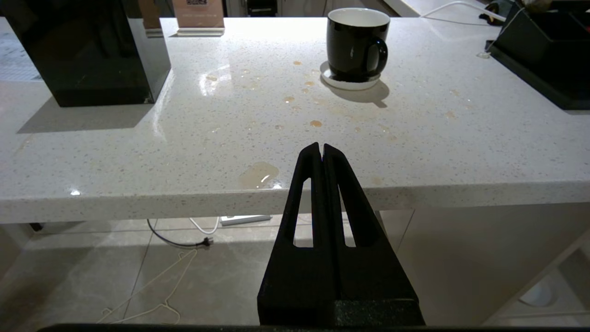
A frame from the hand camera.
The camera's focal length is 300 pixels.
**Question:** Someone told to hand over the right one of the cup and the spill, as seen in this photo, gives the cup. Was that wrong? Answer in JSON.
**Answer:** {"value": "no"}

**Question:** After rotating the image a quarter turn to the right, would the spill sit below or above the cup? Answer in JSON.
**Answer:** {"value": "above"}

